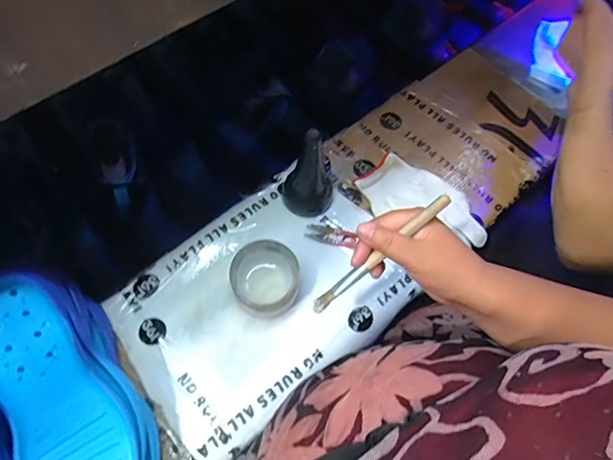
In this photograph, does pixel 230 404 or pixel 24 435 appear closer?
pixel 24 435

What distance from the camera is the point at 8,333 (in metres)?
0.394

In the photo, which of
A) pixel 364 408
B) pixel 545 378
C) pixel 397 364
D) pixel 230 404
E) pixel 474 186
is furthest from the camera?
pixel 474 186

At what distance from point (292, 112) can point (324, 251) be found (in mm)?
280

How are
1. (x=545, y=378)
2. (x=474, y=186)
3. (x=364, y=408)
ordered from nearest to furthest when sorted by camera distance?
(x=545, y=378) < (x=364, y=408) < (x=474, y=186)

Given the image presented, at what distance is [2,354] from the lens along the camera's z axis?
0.390 metres

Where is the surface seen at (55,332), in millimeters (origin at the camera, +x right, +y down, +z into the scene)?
(-235, 96, 411)

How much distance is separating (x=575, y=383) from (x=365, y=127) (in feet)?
1.675

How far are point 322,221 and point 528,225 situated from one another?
0.353 meters

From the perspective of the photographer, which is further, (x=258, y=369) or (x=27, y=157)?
(x=27, y=157)

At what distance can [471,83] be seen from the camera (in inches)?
29.14

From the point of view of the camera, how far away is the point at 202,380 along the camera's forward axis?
513 mm

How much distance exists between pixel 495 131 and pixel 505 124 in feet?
0.106

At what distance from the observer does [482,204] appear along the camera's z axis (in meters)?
0.641

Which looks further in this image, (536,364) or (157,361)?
(157,361)

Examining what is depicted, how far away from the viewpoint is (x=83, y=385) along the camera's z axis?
41.9 cm

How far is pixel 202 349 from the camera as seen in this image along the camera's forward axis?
0.528m

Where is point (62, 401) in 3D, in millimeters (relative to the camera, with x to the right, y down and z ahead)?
(-228, 160, 410)

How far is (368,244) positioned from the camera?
381 mm

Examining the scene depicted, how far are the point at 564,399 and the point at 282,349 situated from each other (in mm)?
345

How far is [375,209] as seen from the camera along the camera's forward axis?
0.621m

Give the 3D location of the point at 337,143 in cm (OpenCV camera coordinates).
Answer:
(4.8, -13.3, 67.2)

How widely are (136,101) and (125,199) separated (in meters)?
0.235
